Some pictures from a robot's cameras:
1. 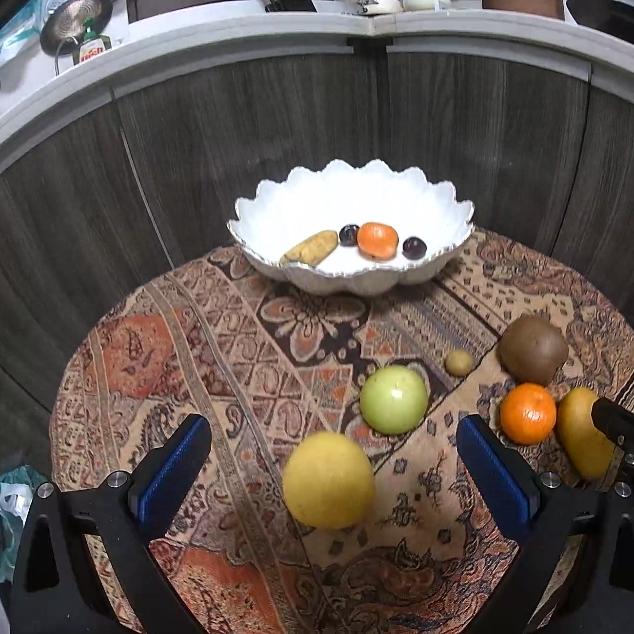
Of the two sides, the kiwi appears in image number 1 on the right.
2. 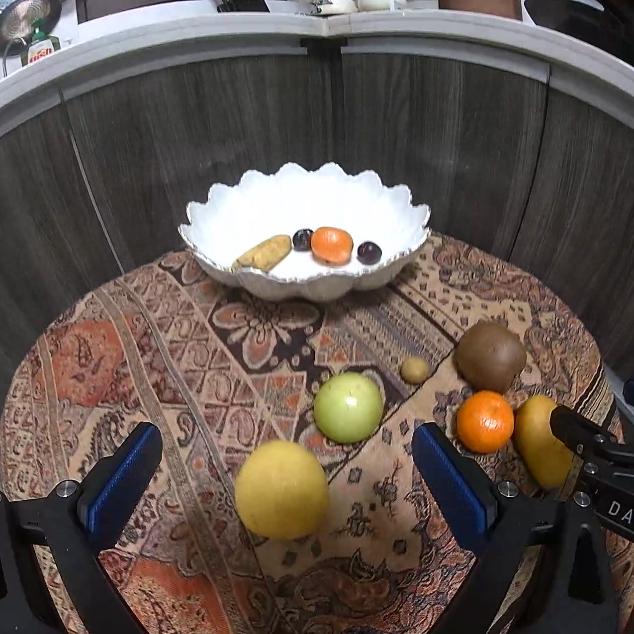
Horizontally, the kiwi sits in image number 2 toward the right.
